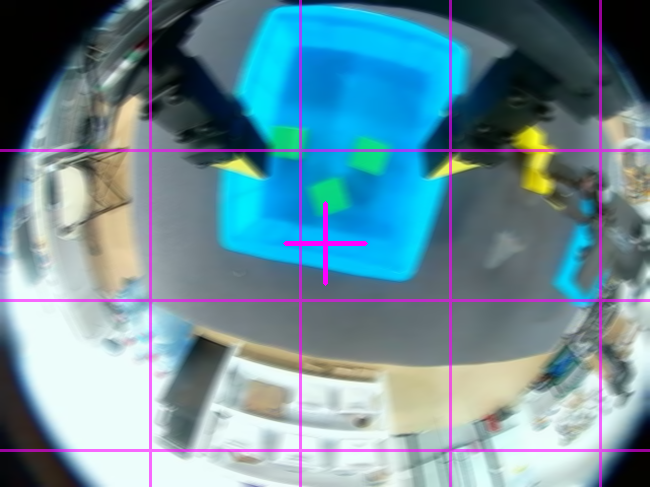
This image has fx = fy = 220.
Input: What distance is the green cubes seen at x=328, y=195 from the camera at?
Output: 186 mm
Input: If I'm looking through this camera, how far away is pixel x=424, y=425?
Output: 1984 mm
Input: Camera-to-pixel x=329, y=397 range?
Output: 1204 mm
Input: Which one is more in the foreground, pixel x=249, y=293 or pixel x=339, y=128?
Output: pixel x=339, y=128
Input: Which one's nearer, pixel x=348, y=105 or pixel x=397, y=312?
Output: pixel x=348, y=105
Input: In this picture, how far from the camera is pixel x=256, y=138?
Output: 94 mm
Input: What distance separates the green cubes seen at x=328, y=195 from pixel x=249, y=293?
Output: 180 mm
